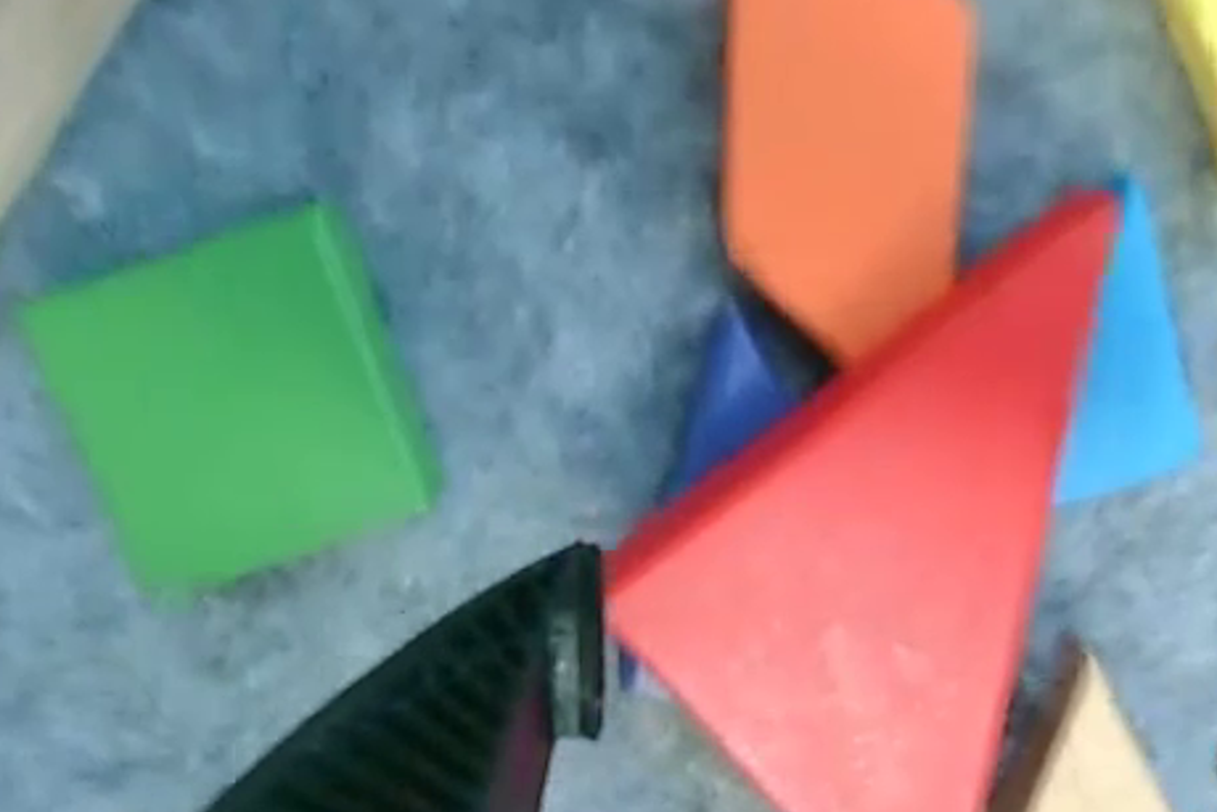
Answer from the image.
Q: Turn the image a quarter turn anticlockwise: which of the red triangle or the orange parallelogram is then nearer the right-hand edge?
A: the red triangle
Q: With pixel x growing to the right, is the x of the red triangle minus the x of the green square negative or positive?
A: positive
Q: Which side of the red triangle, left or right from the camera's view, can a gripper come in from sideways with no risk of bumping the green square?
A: right
